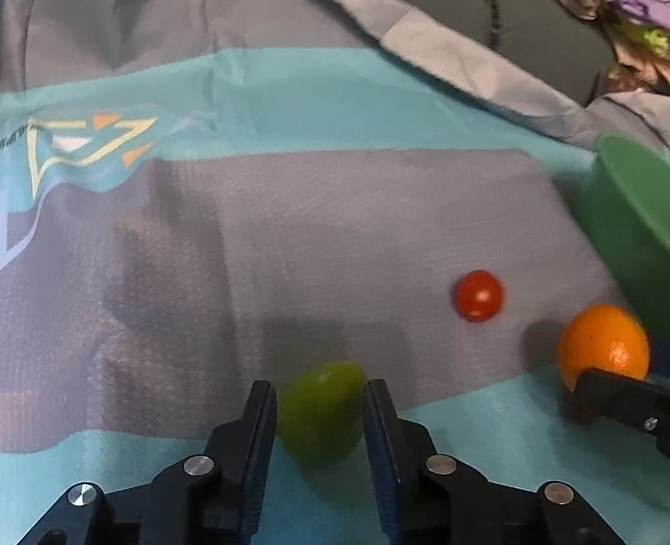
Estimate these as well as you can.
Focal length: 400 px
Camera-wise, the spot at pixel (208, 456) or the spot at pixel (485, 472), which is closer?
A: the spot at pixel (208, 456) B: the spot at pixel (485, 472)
A
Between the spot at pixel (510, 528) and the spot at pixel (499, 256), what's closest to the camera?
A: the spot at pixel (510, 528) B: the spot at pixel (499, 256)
A
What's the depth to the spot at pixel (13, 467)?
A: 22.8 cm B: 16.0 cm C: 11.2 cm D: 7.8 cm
C
